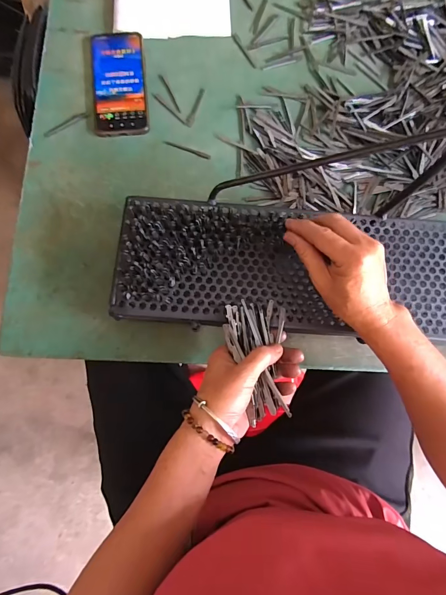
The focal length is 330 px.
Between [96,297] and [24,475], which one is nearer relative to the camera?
[96,297]

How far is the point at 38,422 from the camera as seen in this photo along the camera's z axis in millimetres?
1017

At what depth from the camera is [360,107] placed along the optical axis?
490 millimetres

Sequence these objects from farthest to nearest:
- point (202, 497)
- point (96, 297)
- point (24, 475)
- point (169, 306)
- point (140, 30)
point (24, 475)
point (140, 30)
point (96, 297)
point (169, 306)
point (202, 497)

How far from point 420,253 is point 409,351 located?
14.4cm

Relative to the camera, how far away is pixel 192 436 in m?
0.294

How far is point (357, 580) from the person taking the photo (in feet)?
0.706

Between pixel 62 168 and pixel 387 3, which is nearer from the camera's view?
pixel 62 168

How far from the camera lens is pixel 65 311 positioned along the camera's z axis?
0.434 meters

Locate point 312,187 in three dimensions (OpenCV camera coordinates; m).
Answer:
(0.125, -0.153, 0.461)

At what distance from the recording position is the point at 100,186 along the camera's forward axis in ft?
1.514

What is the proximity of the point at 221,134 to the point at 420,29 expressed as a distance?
34.1 centimetres

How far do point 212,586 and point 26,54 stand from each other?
2.190 feet

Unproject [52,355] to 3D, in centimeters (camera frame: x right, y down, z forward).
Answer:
(-22.0, 7.5, 42.5)

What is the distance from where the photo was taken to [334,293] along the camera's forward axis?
317 mm

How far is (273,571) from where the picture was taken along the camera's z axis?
225mm

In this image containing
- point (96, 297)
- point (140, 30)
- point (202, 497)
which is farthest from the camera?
point (140, 30)

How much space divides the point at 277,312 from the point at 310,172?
21.9cm

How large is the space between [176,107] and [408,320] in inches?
16.78

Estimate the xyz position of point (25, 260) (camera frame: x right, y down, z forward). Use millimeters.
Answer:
(-259, -48, 434)

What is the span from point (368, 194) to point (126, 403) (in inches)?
18.61

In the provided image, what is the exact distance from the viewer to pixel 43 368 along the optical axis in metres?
1.013

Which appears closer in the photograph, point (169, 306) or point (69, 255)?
point (169, 306)
